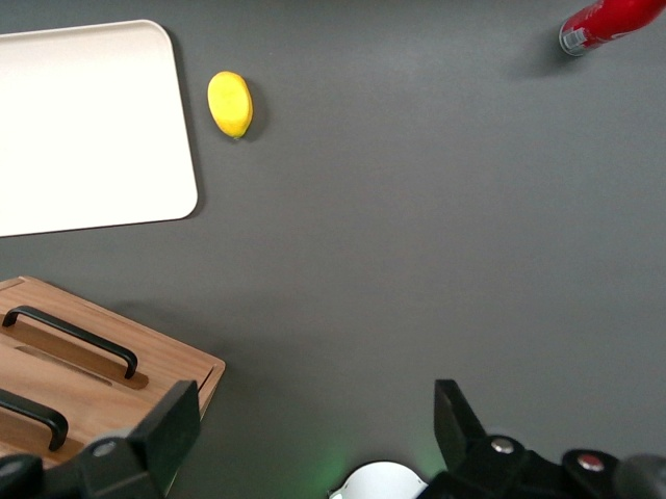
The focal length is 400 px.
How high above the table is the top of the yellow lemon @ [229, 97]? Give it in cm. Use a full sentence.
Measured up from the table, the highest point of the yellow lemon @ [229, 97] is at 3.7 cm.
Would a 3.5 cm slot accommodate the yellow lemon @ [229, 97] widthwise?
no
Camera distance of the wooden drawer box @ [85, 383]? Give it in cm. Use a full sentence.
The camera is separated from the wooden drawer box @ [85, 383] by 46.9 cm.
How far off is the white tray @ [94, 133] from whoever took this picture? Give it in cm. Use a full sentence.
From where the picture was taken, the white tray @ [94, 133] is about 57.0 cm away.
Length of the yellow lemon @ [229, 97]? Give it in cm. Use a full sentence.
From one end to the other, the yellow lemon @ [229, 97] is roughly 8.4 cm.
